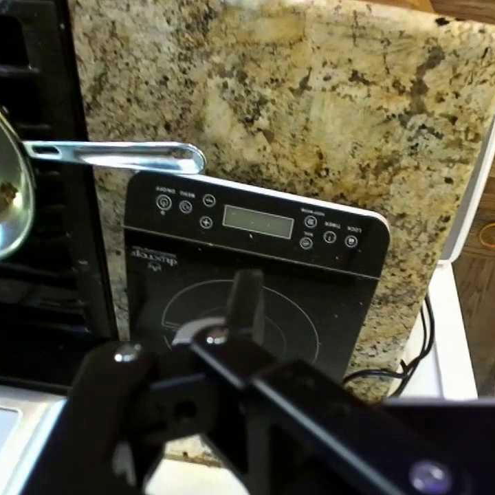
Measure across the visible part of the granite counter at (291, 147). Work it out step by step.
Actual size: about 43.4 cm
Edge pixels: (78, 68), (457, 210)
Apparent size = sqrt((457 - 78)^2 + (210 - 68)^2) = 405 px
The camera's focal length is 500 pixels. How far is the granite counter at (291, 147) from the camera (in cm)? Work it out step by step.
Depth = focal length * actual size / apparent size = 500 * 43.4 / 405 = 53.6 cm
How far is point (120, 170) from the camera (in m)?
0.569
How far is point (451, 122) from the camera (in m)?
0.517
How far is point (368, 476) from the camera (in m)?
0.071
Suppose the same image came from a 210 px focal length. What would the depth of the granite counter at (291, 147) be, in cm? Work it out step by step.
Depth = focal length * actual size / apparent size = 210 * 43.4 / 405 = 22.5 cm
